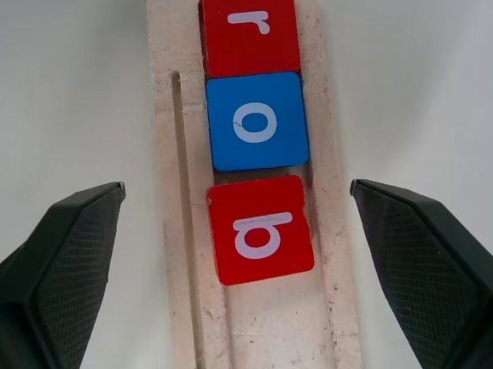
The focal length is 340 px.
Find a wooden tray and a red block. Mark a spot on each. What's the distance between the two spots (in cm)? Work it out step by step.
Wooden tray: pixel (294, 321), depth ~ 12.2 cm
Red block: pixel (258, 223), depth ~ 11.3 cm
Gap across the image ~ 4.0 cm
Depth gap = 12.2 - 11.3 = 0.9 cm
Total distance = sqrt(gap across the image**2 + depth gap**2) = sqrt(4.0**2 + 0.9**2) = 4.1 cm
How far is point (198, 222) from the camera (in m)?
0.122
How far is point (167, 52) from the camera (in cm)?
13.0
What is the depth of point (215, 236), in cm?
11.3
